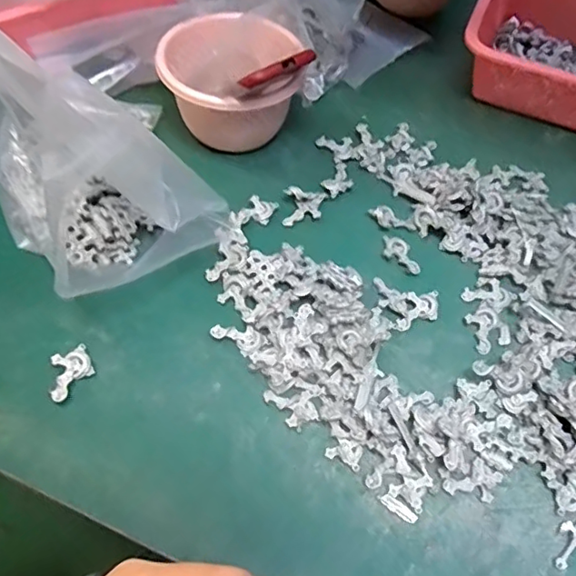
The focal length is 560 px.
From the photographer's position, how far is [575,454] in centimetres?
43.9

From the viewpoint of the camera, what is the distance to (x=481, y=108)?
725 mm

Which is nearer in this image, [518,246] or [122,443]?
[122,443]

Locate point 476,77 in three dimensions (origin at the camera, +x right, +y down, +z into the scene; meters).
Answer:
(0.229, -0.253, 0.708)

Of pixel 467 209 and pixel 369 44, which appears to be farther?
pixel 369 44

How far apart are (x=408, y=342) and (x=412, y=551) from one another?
18.2cm

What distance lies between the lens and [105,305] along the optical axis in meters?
0.519

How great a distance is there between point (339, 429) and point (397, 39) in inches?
22.96

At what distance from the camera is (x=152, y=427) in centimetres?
45.0

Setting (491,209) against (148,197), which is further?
(491,209)

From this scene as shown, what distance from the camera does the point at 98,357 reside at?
1.592 ft

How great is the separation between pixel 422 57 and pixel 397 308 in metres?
0.421

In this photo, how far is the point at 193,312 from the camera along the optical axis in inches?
20.43

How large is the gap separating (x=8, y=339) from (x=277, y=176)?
1.061 feet

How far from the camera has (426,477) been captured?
1.394 ft

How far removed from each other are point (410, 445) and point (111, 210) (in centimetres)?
34.9

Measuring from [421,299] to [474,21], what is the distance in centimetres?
36.6

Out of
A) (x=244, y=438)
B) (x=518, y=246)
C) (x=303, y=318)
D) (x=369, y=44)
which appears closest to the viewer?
(x=244, y=438)

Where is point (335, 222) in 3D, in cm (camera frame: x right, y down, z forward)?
(5.0, -6.7, 59.4)

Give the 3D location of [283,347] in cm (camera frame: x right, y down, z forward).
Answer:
(-0.3, 5.2, 48.2)

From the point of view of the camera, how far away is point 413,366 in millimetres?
496

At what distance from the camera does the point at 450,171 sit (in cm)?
62.4

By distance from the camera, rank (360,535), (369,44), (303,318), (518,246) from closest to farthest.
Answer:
(360,535), (303,318), (518,246), (369,44)
